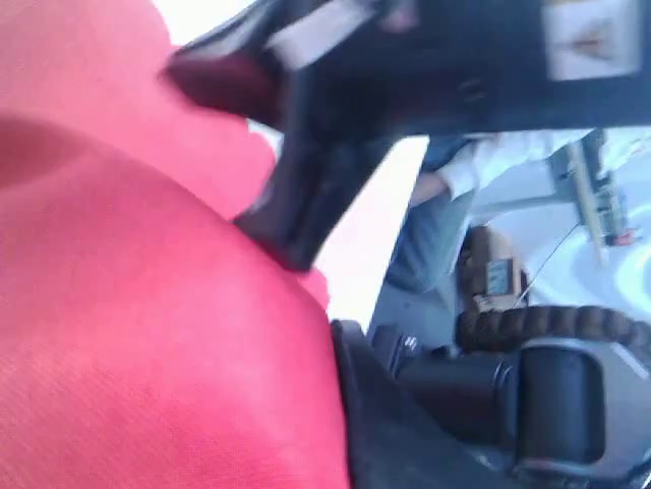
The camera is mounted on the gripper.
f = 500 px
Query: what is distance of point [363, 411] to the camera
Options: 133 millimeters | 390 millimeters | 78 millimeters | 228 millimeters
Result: 78 millimeters
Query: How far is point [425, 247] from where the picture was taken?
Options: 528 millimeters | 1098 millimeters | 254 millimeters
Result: 1098 millimeters
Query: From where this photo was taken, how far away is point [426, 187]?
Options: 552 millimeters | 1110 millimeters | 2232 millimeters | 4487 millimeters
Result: 1110 millimeters
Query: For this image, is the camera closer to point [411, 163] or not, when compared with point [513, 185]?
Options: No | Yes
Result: Yes
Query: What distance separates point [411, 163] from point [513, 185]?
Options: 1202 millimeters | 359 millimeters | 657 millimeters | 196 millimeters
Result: 657 millimeters
